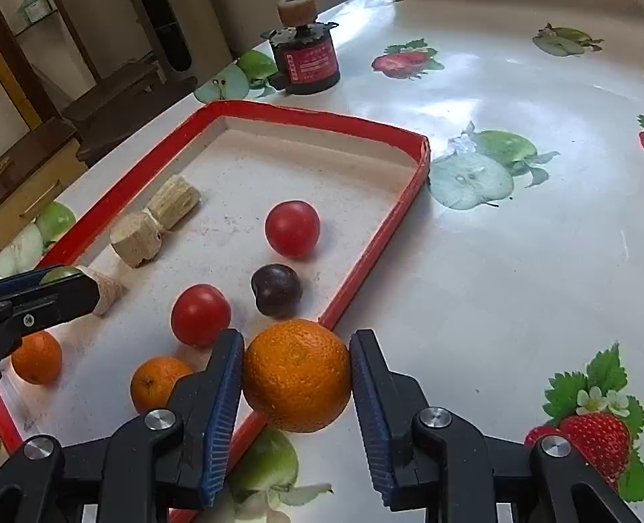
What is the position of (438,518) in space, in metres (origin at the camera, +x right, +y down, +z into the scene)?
(0.019, 0.040, 0.054)

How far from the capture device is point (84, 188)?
12.71 inches

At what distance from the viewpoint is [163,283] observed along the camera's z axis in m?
0.26

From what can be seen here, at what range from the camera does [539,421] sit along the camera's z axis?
16.1 cm

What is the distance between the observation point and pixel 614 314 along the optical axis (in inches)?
7.06

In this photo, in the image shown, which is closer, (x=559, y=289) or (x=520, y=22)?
(x=559, y=289)

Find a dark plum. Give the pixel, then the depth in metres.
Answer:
(276, 288), 0.211 metres

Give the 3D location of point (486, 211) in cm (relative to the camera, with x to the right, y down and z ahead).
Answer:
(10.2, -2.9, 24.0)

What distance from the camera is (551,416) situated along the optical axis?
0.526 ft

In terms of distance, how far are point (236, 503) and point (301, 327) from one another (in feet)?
0.36

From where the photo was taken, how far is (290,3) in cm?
30.6

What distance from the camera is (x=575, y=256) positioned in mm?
206

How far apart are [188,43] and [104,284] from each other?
184.7 centimetres

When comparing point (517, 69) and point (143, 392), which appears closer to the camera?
point (143, 392)

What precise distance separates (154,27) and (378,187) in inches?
73.30

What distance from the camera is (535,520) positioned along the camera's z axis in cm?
5.7

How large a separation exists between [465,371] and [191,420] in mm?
146

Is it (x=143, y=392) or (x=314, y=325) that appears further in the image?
(x=143, y=392)
